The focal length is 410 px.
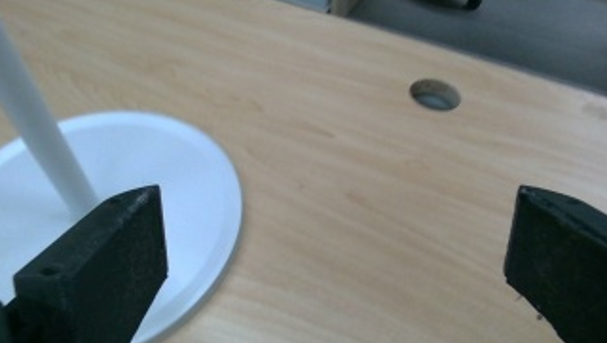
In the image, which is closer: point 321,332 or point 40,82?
point 321,332

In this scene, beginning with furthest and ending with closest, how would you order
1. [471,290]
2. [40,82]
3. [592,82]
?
[592,82] > [40,82] > [471,290]

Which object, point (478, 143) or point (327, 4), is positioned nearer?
point (478, 143)

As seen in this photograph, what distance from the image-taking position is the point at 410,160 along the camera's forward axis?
0.343 meters

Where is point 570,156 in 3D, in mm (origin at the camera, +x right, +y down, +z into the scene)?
(230, -13, 355)

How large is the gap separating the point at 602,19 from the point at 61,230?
212.1 cm

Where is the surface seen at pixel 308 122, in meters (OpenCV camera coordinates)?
(0.004, -0.044, 0.367)

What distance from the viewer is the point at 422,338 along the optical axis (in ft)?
0.810

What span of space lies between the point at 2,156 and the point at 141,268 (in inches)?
11.78

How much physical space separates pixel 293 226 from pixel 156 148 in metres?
0.125

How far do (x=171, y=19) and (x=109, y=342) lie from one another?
460 mm

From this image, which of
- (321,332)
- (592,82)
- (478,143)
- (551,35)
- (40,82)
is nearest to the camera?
(321,332)

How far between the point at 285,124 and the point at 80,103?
18.6cm

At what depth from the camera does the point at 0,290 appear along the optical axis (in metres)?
0.241

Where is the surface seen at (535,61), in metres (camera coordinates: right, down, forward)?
(0.842, -0.399, 1.496)

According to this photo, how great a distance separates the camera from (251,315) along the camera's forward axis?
251 millimetres

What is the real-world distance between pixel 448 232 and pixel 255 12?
340mm

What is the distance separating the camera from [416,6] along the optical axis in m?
1.719

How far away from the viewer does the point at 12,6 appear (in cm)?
47.3

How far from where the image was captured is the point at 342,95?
1.288 feet

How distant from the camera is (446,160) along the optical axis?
34.5 cm

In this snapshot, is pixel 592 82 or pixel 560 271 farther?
pixel 592 82

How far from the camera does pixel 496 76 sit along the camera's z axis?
0.426 metres
